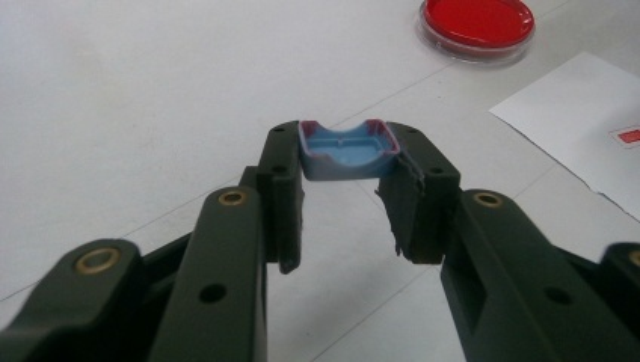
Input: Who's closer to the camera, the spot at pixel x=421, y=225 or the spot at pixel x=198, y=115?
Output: the spot at pixel x=421, y=225
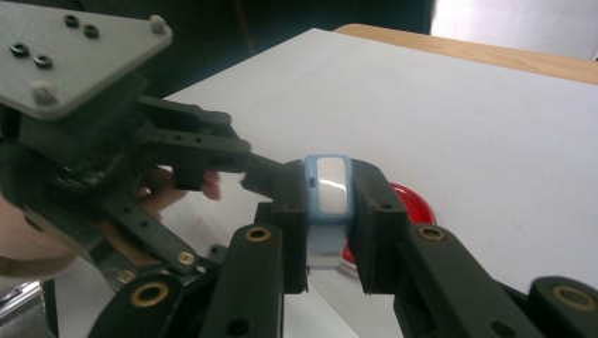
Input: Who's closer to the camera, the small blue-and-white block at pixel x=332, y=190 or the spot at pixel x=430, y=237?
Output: the spot at pixel x=430, y=237
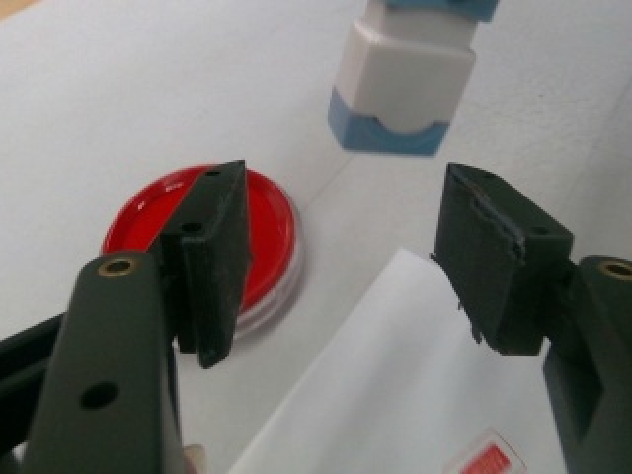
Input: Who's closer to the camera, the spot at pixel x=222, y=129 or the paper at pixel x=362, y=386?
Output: the paper at pixel x=362, y=386
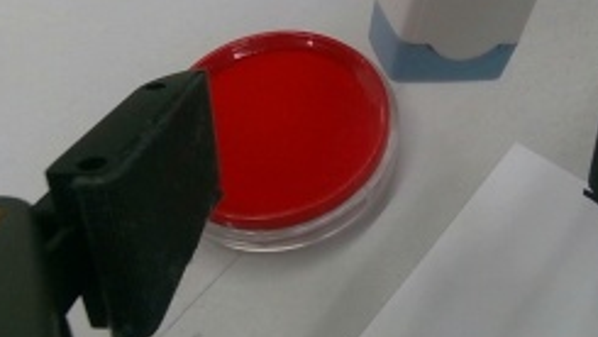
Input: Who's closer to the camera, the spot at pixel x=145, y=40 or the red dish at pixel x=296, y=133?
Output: the red dish at pixel x=296, y=133
